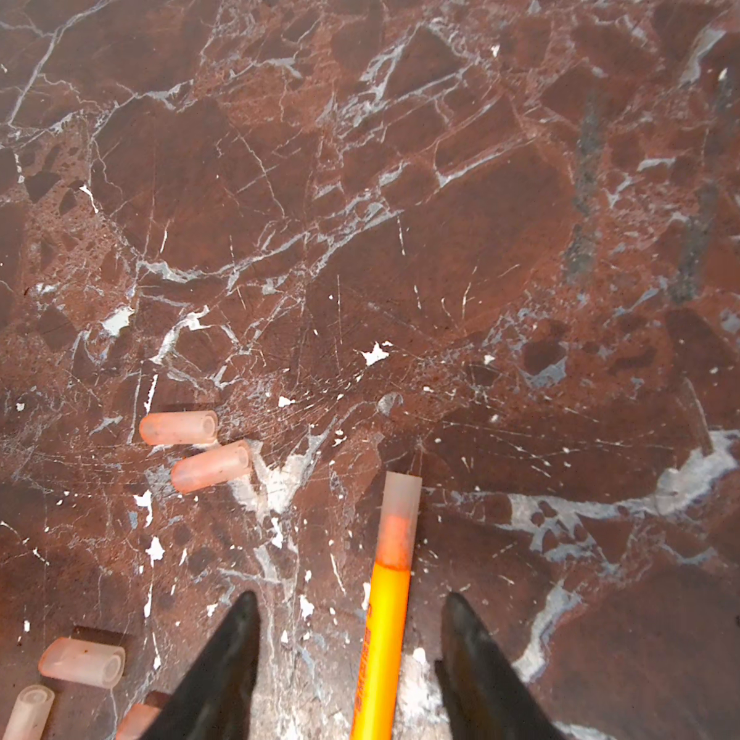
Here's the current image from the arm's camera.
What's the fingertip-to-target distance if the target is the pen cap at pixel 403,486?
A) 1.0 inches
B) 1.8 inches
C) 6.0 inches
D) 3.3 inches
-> D
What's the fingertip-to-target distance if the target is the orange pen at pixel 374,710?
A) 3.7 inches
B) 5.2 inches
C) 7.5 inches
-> A
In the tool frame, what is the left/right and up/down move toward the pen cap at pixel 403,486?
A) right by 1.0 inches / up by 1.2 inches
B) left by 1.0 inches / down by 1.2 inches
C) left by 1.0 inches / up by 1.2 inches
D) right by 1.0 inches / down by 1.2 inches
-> D
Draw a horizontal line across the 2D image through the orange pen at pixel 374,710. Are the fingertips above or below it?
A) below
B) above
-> B
